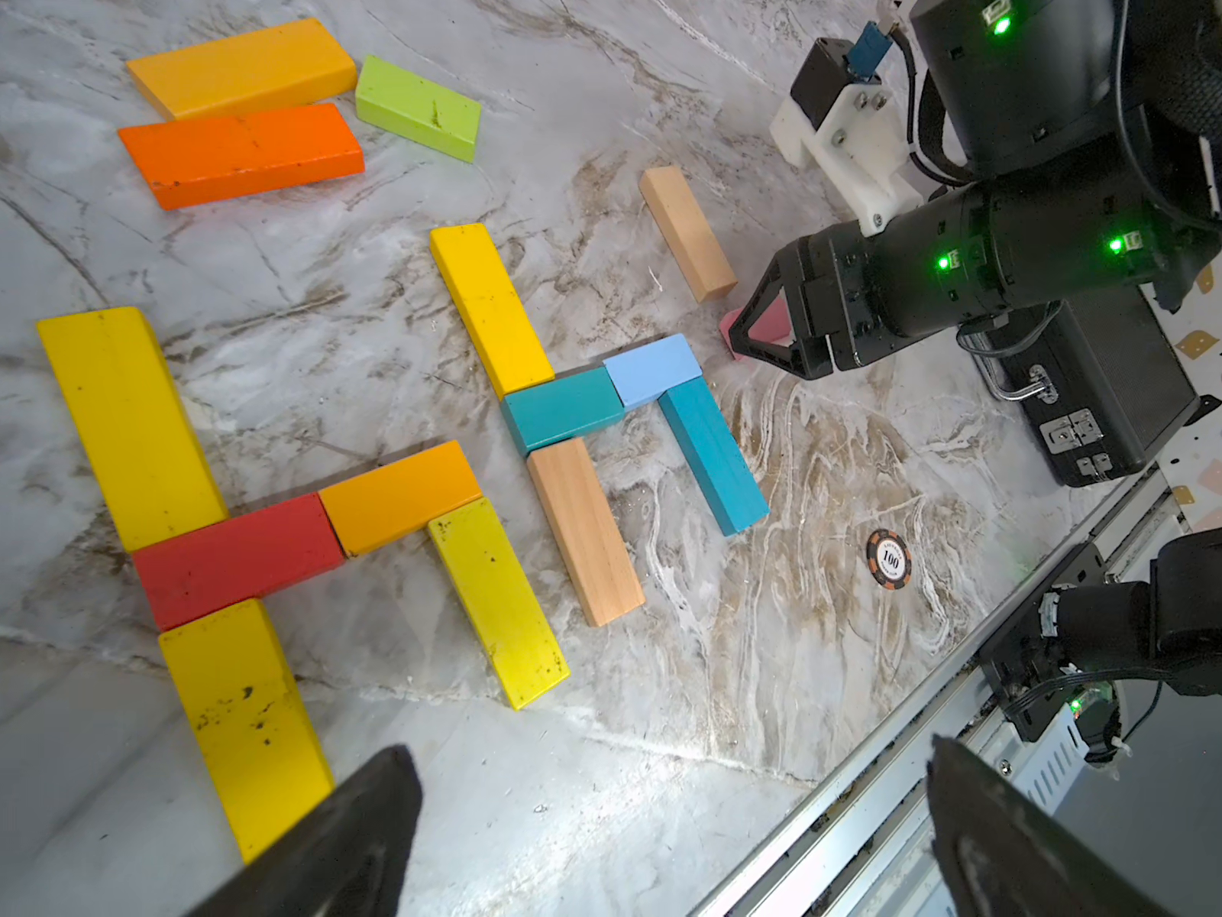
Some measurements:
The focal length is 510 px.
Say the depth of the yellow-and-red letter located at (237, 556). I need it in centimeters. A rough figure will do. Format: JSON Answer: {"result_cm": 20}
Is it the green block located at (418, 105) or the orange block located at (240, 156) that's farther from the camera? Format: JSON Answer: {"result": "green block"}
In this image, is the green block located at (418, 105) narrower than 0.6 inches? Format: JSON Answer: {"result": false}
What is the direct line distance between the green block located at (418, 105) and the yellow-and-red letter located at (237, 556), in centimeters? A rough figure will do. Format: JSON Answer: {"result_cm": 24}
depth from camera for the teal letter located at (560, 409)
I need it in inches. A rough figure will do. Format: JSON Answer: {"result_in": 11}
